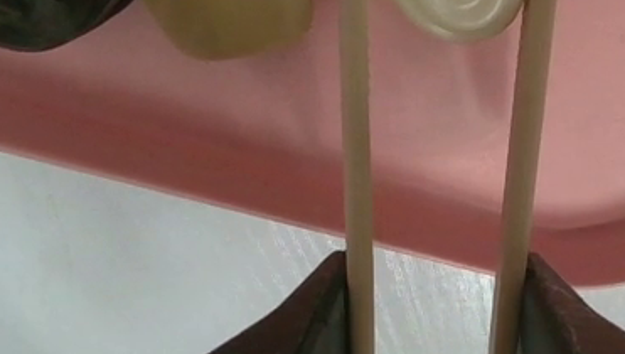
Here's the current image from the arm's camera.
- Can you tell how much farther the camera is from point (214, 260) than from point (144, 56)? (in cm) Round it.
= 5
- Which has more distance from the camera: point (411, 127) or point (179, 305)?
= point (179, 305)
- Quick one: how much further out is point (260, 275) than point (378, 199)? (in cm) Round it.
= 3
- Camera distance of point (317, 19)? (in cm) Round it.
= 13
